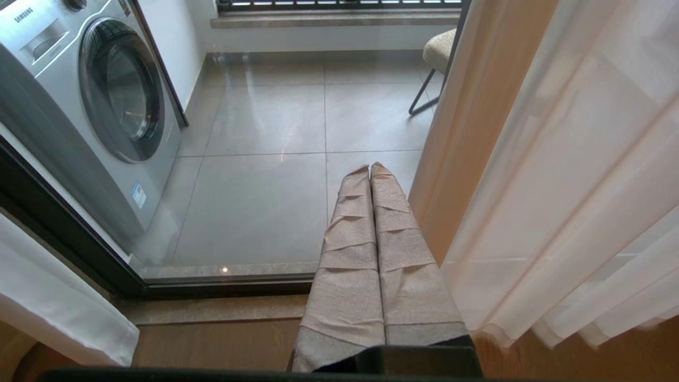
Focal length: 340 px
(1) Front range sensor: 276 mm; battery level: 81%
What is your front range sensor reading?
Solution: My front range sensor reads 276 mm.
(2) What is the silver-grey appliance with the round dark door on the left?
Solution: It is a front-loading washing machine.
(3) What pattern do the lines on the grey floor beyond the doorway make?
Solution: A grid of large square tiles
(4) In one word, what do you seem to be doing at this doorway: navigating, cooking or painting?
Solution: Navigating
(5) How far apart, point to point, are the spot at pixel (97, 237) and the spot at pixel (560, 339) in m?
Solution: Around 1.365m.
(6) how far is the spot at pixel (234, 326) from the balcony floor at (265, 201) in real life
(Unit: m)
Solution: About 0.497m apart.
